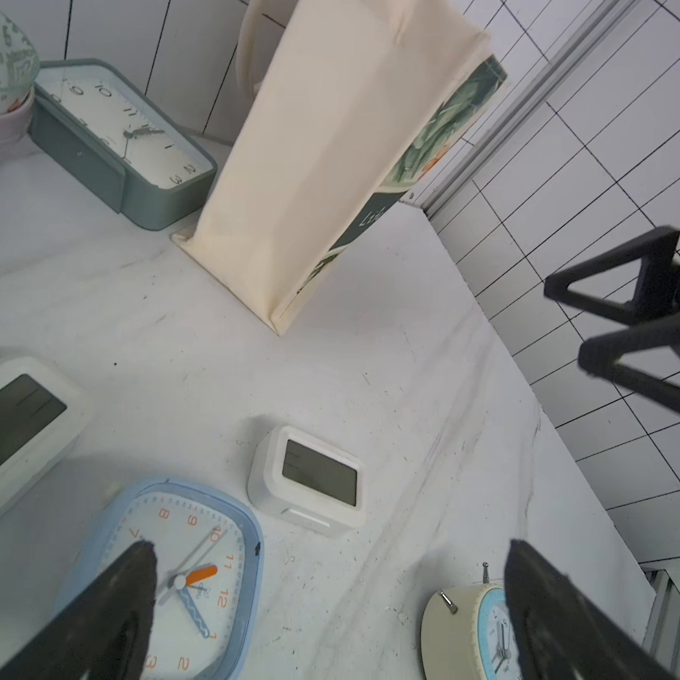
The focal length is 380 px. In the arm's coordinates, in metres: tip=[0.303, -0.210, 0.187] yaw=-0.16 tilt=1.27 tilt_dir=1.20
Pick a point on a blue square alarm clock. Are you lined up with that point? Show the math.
Blue square alarm clock: pixel (181, 582)
Where the gripper would land if lowered straight down: (138, 637)
Gap right in the picture ≈ 0.006 m
Gap up in the picture ≈ 0.018 m
Picture right, in the arm's axes = (cos(yaw), sin(yaw)) = (cos(-0.16), sin(-0.16)) = (0.987, -0.159)
Picture up, in the arm's axes = (-sin(yaw), cos(yaw)) = (0.159, 0.987)
Move = gap right × picture right + gap up × picture up = 0.006 × (0.987, -0.159) + 0.018 × (0.159, 0.987) = (0.009, 0.017) m
Goal = tip + move = (0.303, -0.210) + (0.009, 0.017) = (0.312, -0.193) m
Distance to move = √(0.009² + 0.017²) = 0.019 m
Lined up (within 0.02 m)? 0.019 < 0.02, so yes
